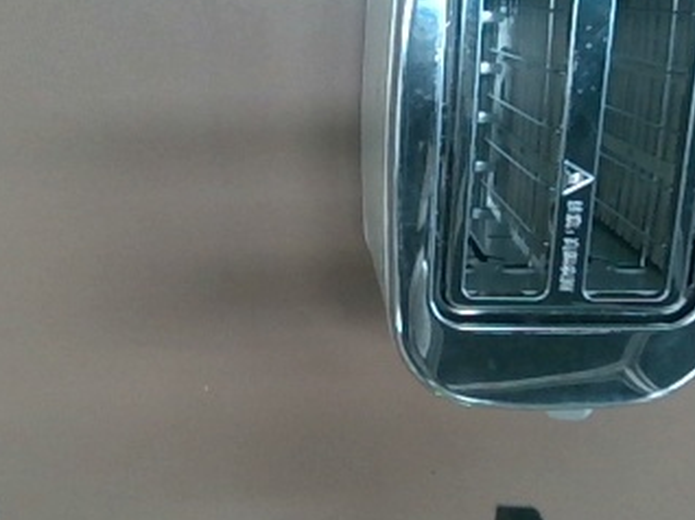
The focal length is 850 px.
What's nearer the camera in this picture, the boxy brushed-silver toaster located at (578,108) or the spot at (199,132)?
The boxy brushed-silver toaster located at (578,108).

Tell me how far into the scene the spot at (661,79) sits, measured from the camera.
0.373 m.

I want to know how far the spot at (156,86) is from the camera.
0.508 m.

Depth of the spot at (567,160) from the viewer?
0.351 m.

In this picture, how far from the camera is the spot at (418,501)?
0.608 m.

